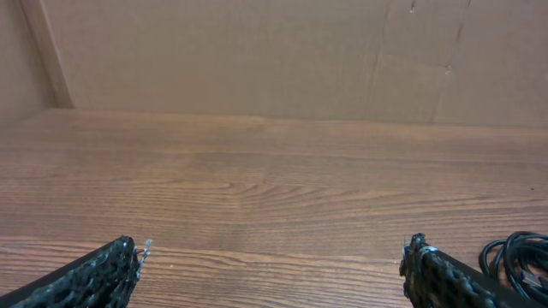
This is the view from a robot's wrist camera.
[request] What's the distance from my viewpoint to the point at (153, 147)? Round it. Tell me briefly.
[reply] Approximately 0.49 m.
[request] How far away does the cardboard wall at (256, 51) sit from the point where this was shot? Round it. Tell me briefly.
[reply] Roughly 0.56 m from the viewpoint.
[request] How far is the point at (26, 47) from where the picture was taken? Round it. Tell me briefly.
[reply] Maybe 0.58 m.
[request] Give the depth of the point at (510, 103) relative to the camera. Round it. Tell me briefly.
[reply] Roughly 0.58 m.
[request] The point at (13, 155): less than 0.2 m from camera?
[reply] No.
